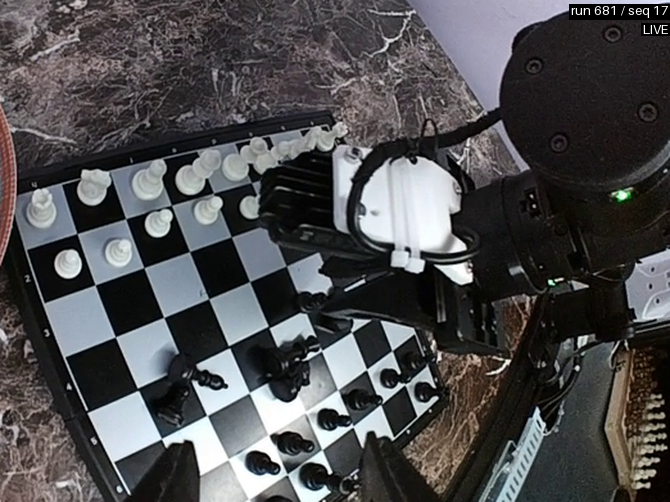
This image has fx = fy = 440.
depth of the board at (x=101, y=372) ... 22.4 cm
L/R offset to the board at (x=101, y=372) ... 9.6 cm left
